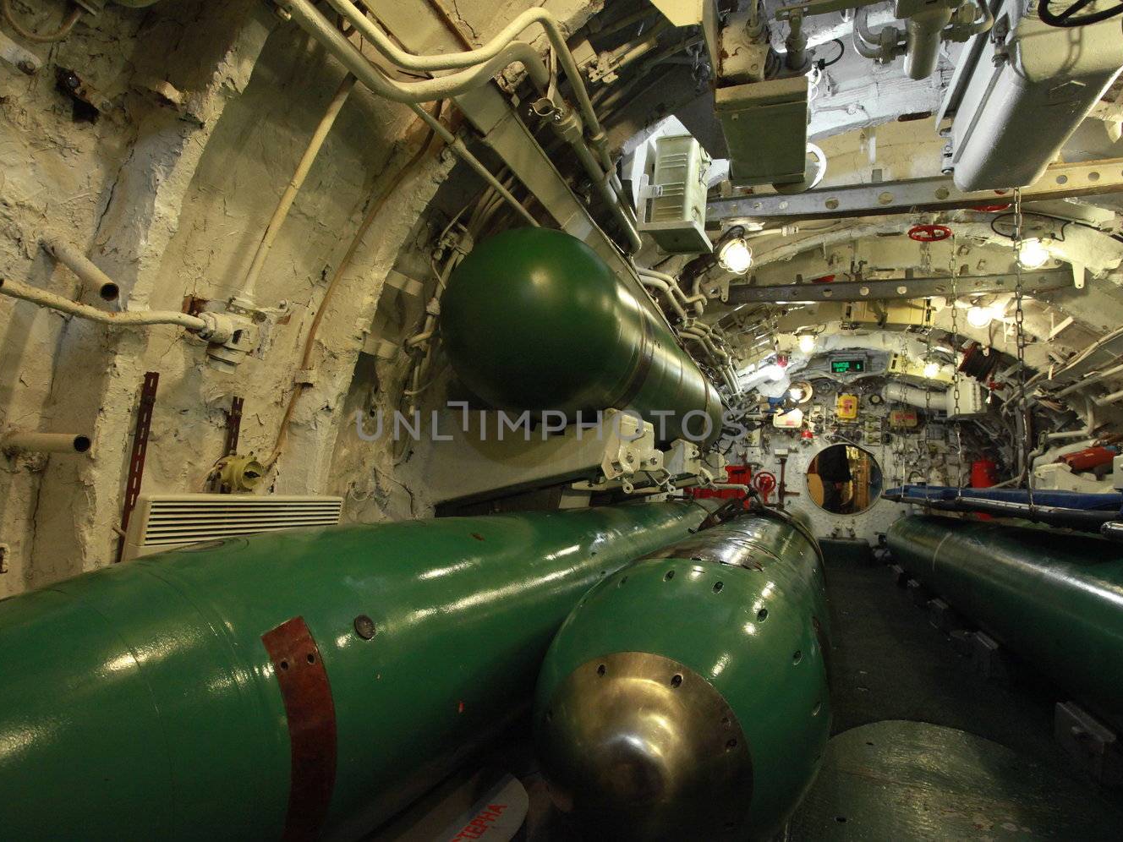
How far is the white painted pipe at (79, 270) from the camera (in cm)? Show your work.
Opposite edges: (44, 236), (118, 300)
True size: about 29.1 cm
Size in pixels = sqrt((118 - 44)^2 + (300 - 236)^2) = 98 px
Focal length: about 600 px
Depth = focal length * true size / size in pixels = 600 * 29.1 / 98 = 178.2 cm
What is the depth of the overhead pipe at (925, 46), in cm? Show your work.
Opposite edges: (936, 3), (911, 79)
True size: about 34.5 cm
Size in pixels = sqrt((936 - 911)^2 + (79 - 3)^2) = 80 px
Depth = focal length * true size / size in pixels = 600 * 34.5 / 80 = 258.8 cm
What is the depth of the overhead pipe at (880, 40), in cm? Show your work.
Opposite edges: (852, 21), (904, 50)
True size: about 30.6 cm
Size in pixels = sqrt((904 - 852)^2 + (50 - 21)^2) = 60 px
Depth = focal length * true size / size in pixels = 600 * 30.6 / 60 = 306.0 cm
